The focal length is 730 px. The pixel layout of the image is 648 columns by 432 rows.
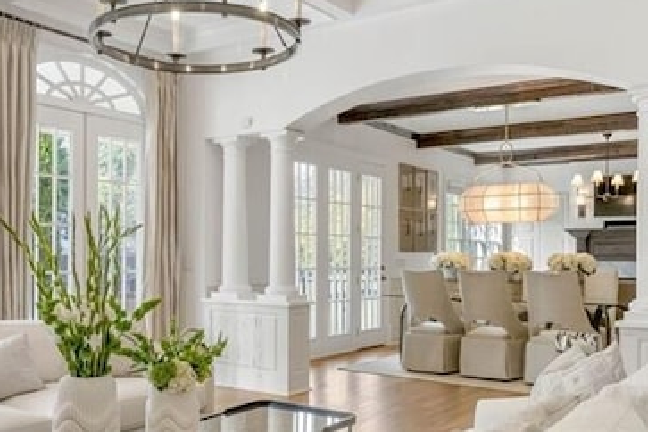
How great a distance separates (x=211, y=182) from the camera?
6.85m

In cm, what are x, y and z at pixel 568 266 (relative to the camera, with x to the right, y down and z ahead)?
(240, 52, 750)

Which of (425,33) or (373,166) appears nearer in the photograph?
(425,33)

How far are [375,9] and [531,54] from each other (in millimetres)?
1196

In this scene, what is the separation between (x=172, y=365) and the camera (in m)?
2.58

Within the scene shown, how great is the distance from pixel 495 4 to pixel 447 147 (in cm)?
587

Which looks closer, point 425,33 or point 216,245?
point 425,33

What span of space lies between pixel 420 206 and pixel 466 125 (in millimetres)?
1407

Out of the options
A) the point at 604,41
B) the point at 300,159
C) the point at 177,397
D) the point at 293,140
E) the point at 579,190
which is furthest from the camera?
the point at 579,190

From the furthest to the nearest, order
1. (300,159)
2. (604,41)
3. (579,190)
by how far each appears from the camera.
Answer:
1. (579,190)
2. (300,159)
3. (604,41)

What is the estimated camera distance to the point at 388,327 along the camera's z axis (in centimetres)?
1007

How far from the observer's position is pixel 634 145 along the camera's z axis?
11.0m

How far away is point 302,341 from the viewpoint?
6.37 m

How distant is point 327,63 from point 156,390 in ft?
13.2

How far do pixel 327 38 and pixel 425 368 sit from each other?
339cm

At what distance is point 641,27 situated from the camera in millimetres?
4913

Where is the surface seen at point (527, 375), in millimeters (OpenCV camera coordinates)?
(1871, 1489, 6905)

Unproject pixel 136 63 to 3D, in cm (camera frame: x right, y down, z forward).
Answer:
(-87, -71, 338)

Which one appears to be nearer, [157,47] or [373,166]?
[157,47]

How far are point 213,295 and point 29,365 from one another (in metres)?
3.00

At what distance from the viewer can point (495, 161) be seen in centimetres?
1271

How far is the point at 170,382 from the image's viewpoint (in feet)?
8.44

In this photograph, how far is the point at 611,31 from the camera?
500cm
